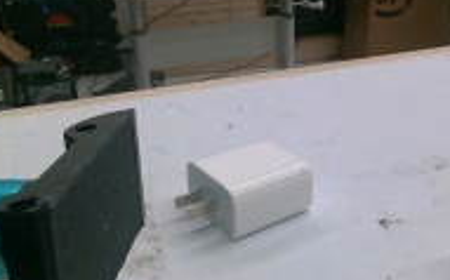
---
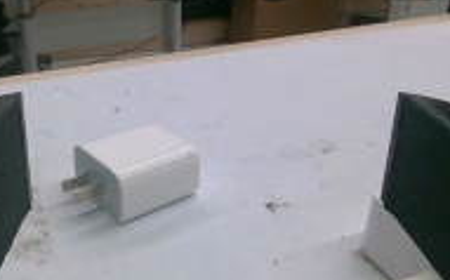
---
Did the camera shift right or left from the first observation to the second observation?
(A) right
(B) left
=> A
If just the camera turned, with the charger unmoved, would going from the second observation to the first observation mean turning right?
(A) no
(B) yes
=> A
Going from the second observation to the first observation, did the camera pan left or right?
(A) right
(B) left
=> B
